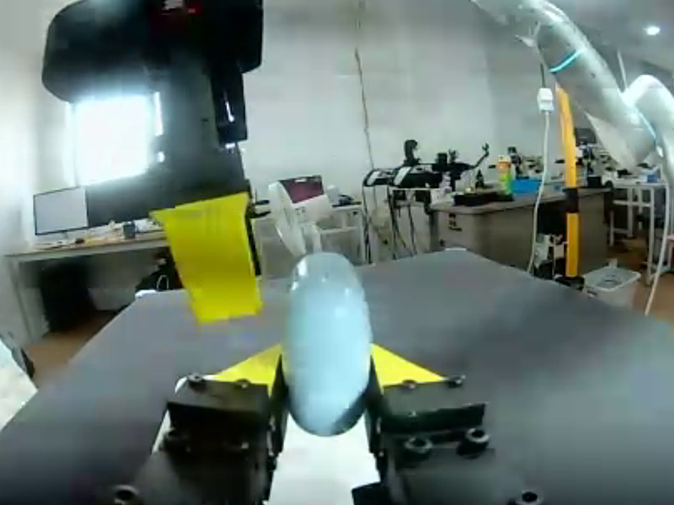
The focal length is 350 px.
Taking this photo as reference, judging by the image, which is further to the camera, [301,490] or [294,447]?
[294,447]

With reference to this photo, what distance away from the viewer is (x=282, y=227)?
1396 millimetres

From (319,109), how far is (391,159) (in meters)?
0.712

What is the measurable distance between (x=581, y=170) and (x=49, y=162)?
4.058 metres

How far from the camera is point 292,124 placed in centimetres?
262.9

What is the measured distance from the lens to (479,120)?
2813 mm

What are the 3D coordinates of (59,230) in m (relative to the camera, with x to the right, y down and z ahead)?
(-2.117, -0.104, 2.067)

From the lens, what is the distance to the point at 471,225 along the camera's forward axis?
152.7 cm

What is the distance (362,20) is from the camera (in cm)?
253.8

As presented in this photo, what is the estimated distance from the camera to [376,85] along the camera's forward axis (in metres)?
2.662

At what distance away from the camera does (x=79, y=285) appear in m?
2.329

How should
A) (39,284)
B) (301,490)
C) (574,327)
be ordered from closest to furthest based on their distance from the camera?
1. (301,490)
2. (574,327)
3. (39,284)

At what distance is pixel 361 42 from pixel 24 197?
10.219ft

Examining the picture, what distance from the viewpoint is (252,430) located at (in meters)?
0.068

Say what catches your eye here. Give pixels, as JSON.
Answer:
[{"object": "earbud case", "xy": [329, 319]}]

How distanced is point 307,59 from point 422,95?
3.365 feet

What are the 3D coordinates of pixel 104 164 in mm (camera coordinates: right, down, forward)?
(-1969, -702, 2427)
